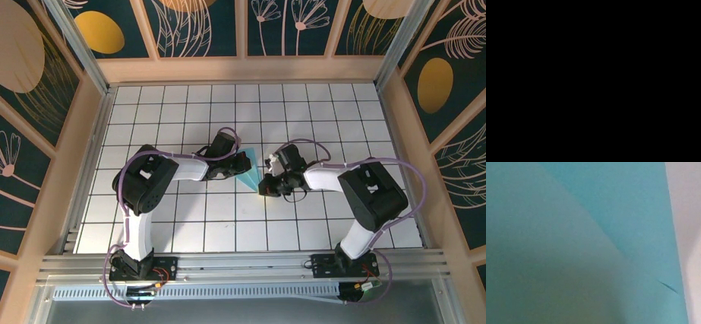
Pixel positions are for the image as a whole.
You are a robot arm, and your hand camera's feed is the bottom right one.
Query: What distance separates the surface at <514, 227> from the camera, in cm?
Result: The surface at <514, 227> sits about 7.2 cm away.
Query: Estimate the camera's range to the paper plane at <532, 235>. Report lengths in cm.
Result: Depth: 7.4 cm.
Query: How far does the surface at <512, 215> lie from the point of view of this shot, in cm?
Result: 7.1 cm from the camera.
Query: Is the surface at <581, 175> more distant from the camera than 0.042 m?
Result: yes
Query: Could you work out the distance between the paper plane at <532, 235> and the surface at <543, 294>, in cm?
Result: They're about 1.4 cm apart.
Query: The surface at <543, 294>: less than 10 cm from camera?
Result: yes
